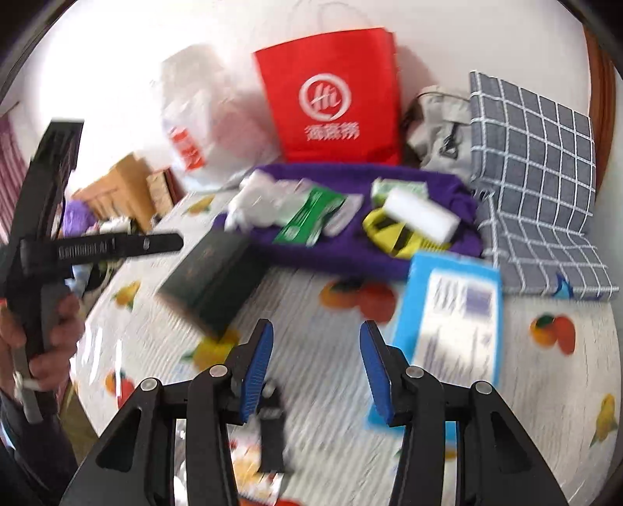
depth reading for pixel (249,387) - 71 millimeters
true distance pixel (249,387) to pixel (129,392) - 287 millimeters
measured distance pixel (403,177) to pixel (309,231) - 188 millimeters
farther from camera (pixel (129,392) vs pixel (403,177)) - pixel (403,177)
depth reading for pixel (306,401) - 191 millimeters
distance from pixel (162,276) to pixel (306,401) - 310 millimeters
